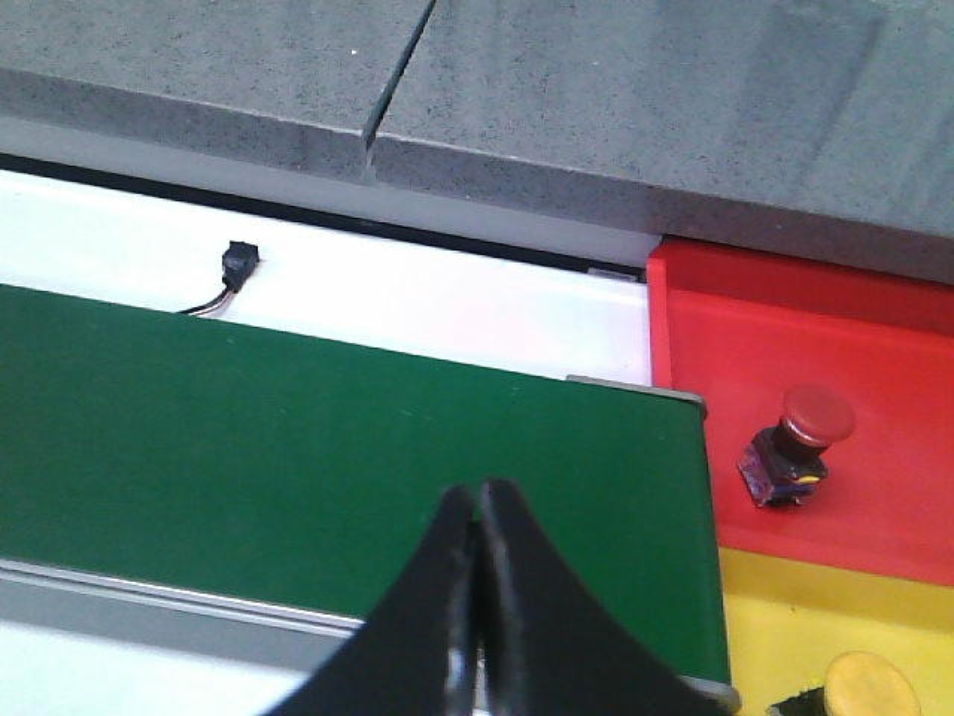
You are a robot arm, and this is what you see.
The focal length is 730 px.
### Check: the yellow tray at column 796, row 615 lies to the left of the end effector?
No

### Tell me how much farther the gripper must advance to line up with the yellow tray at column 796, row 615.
0.224 m more.

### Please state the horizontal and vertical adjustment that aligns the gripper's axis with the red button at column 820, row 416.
To center the red button at column 820, row 416 on the tool axis, the gripper moves 0.181 m to the right and 0.106 m down.

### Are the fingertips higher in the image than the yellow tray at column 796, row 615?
Yes.

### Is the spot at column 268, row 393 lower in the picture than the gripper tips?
No.

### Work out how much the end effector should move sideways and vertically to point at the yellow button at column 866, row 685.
The move is 0.155 m to the right and 0.164 m down.

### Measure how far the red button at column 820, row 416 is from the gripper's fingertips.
I'd put it at 0.334 m.

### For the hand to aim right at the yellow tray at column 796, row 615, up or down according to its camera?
Down, in the camera frame.

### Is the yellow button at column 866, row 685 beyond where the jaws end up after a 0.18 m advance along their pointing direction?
No

